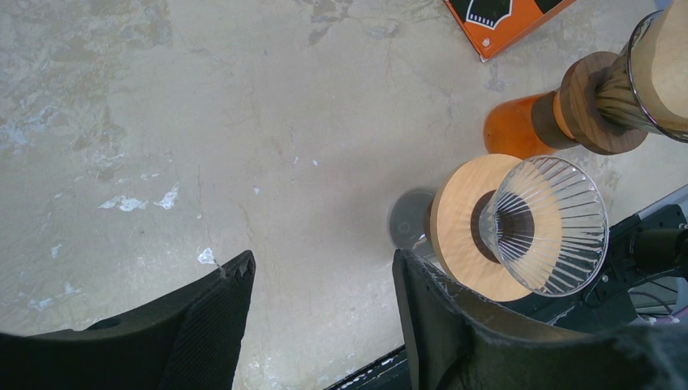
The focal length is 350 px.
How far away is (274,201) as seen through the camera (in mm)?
379

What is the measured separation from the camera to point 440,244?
0.27 metres

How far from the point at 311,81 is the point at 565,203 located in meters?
0.29

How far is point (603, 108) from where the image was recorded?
0.31 metres

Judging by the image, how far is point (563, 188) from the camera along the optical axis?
26.5cm

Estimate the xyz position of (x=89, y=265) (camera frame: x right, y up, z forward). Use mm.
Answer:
(-248, -64, 330)

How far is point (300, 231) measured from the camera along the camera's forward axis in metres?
0.38

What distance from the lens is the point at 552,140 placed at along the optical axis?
0.37 metres

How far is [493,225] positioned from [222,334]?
19.9cm

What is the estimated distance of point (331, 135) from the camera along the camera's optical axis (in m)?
0.40

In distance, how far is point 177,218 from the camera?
35.3 centimetres

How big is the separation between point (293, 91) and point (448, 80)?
0.659 ft

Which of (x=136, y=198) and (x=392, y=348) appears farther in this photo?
(x=392, y=348)

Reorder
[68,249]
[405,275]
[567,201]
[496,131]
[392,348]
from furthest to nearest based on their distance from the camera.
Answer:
[496,131]
[392,348]
[68,249]
[567,201]
[405,275]

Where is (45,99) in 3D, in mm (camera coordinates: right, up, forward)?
(-294, 95, 334)

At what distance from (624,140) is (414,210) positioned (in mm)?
216

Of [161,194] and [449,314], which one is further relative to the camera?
[161,194]
